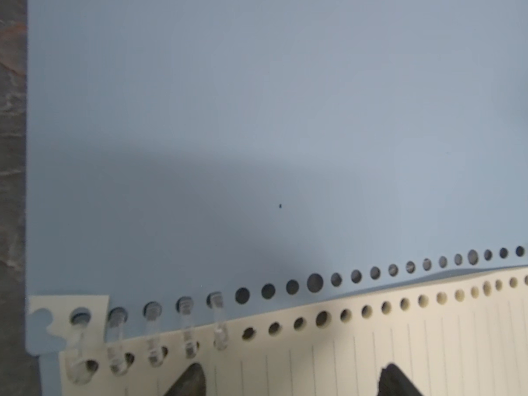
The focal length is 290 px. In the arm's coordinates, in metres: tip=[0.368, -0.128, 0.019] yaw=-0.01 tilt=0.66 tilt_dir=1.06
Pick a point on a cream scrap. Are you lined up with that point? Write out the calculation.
Cream scrap: pixel (59, 305)
Where the gripper would land, going straight down: (280, 356)
Error right in the image ≈ -0.069 m
Error up in the image ≈ 0.021 m
Image right, in the arm's axes = (cos(yaw), sin(yaw)) = (cos(-0.01), sin(-0.01)) = (1.000, -0.010)
Image up, in the arm's axes = (-sin(yaw), cos(yaw)) = (0.010, 1.000)
Move = error right × image right + error up × image up = -0.069 × (1.000, -0.010) + 0.021 × (0.010, 1.000) = (-0.069, 0.022) m
New position = tip + move = (0.368, -0.128) + (-0.069, 0.022) = (0.299, -0.106) m
Distance to move = √((-0.069)² + 0.022²) = 0.072 m
Lined up (within 0.02 m)? 0.072 ≥ 0.02, so no
